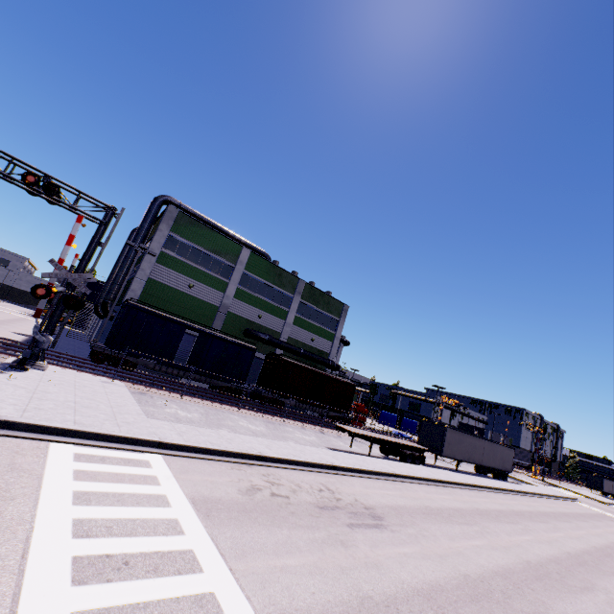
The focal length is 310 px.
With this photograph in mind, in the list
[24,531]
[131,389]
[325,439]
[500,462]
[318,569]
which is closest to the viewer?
[24,531]

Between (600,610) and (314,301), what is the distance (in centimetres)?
3246

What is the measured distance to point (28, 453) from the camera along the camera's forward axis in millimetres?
7094

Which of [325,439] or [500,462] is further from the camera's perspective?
[500,462]

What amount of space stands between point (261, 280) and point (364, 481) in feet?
79.0

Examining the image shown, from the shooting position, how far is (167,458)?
9.50 metres

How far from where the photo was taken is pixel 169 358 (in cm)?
2361

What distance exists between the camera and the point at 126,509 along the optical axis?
240 inches

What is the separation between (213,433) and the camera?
13266mm

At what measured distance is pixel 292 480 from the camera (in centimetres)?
1120

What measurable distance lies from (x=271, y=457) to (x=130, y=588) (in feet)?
27.9

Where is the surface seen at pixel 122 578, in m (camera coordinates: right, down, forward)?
(-2.65, 3.89, 4.41)

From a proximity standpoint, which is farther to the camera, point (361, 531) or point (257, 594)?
point (361, 531)

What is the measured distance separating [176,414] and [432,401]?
74879 millimetres

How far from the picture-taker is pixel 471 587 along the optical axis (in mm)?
7414

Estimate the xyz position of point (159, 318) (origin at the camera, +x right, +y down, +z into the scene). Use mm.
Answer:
(-11175, 837, 23297)

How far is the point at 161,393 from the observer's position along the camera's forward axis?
63.0ft

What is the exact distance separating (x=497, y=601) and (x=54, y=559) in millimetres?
9115

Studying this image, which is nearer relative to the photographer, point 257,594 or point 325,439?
point 257,594

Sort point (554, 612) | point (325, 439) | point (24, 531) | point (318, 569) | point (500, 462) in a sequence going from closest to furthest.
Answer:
point (24, 531), point (318, 569), point (554, 612), point (325, 439), point (500, 462)

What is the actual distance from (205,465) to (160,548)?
4754 mm

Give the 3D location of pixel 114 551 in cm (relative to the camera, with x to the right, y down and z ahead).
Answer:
(-306, 388, 488)

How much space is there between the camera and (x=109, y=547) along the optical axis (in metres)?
4.93
